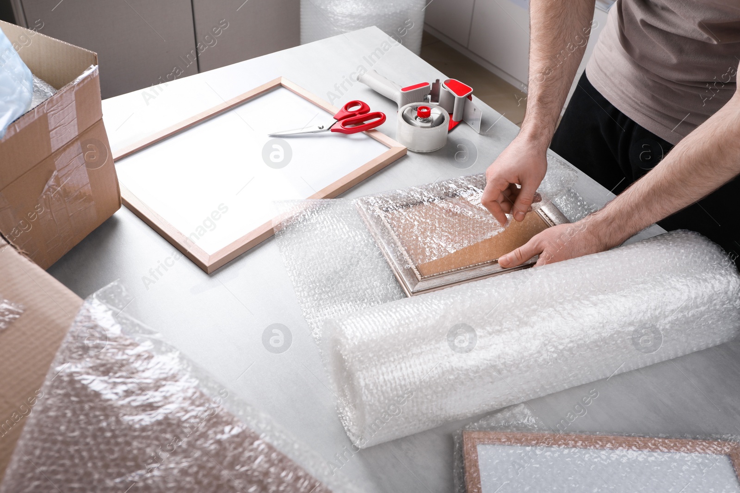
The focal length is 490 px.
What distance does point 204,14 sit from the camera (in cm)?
239

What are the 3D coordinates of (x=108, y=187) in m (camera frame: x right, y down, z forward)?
(-0.45, -0.10, 0.85)

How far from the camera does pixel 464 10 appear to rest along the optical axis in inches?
123

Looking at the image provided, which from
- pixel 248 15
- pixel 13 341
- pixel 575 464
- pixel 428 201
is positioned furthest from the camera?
pixel 248 15

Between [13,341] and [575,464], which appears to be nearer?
[13,341]

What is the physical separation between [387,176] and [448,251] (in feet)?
0.88

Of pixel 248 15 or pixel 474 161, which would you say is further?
pixel 248 15

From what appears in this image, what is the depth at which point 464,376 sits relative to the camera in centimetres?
63

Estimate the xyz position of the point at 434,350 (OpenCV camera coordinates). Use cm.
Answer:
(8, 13, 62)

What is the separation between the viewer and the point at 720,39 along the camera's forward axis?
95 cm

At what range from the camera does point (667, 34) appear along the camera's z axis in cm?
103

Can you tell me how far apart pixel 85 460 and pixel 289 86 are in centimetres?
102

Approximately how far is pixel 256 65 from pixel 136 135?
385 mm

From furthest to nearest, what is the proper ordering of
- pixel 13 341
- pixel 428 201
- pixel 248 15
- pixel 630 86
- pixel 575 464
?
pixel 248 15
pixel 630 86
pixel 428 201
pixel 575 464
pixel 13 341

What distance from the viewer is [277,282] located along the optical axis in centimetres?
84

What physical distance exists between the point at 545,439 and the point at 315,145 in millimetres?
740

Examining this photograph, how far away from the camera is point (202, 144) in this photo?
1.04 meters

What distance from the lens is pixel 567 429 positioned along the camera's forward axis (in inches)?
26.7

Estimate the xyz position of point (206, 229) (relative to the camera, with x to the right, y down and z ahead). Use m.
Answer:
(-0.30, -0.03, 0.89)

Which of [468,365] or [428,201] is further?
[428,201]

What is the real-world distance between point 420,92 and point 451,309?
0.70 meters

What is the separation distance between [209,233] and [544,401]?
0.62 m

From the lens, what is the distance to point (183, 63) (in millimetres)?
2471
